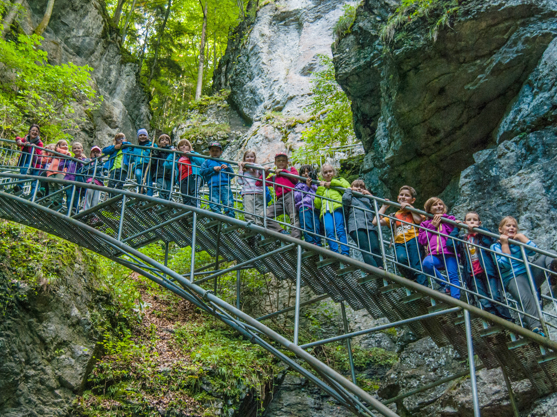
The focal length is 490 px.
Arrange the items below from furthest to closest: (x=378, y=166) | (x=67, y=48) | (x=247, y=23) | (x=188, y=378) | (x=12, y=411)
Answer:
(x=247, y=23), (x=67, y=48), (x=378, y=166), (x=188, y=378), (x=12, y=411)

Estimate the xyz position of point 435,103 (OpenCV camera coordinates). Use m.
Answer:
(3.30, -2.22, 10.42)

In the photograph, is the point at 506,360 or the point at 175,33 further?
the point at 175,33

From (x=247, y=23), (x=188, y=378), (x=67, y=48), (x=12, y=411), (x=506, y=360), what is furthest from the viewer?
(x=247, y=23)

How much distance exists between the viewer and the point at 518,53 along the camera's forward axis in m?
9.41

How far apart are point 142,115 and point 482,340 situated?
20129 millimetres

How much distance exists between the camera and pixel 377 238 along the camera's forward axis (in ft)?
22.0

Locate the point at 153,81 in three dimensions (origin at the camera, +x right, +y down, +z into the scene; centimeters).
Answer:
(-682, -693, 2637)

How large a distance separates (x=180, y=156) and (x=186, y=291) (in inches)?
81.5

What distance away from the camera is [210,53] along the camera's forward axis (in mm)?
29233

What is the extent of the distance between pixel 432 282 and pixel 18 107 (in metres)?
12.1

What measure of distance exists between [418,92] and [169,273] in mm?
6803

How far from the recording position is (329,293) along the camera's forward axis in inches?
273

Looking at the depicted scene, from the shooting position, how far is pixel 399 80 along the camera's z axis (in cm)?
1052

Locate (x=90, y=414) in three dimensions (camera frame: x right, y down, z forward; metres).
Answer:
(-3.20, 3.51, 8.23)

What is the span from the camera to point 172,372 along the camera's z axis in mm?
9294

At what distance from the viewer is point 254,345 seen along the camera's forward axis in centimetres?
1093

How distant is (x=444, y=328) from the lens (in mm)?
6241

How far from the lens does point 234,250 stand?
7.13 metres

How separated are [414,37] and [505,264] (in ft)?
19.5

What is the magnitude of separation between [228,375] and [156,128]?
1879 cm

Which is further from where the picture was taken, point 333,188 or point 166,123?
point 166,123

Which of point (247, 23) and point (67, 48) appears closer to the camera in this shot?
point (67, 48)
